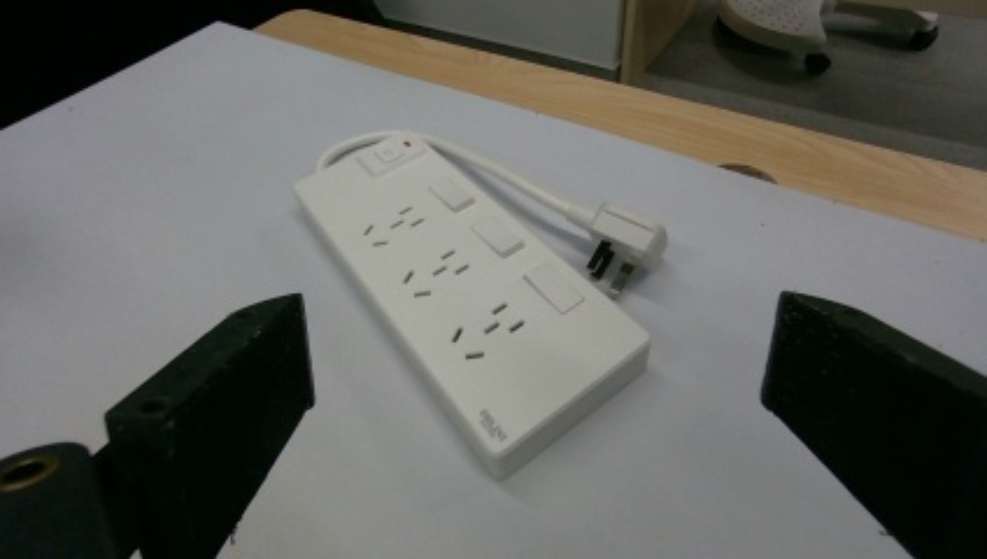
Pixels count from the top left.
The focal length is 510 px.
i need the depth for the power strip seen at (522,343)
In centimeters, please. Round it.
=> I'd say 22 centimeters.
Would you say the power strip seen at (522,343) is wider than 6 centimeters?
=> Yes.
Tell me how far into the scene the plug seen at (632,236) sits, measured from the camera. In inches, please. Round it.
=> Its depth is about 10 inches.
